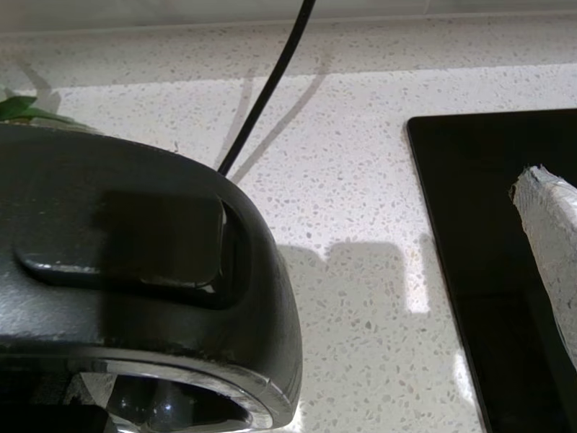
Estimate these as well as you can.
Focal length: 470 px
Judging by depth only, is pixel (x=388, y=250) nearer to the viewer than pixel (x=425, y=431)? no
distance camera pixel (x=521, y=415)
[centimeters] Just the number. 26.6
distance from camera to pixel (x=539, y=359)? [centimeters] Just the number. 28.1
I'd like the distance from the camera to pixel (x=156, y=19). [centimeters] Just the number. 35.2
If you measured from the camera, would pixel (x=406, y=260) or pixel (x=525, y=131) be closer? pixel (x=406, y=260)
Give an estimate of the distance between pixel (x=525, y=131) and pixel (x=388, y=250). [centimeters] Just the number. 15.3
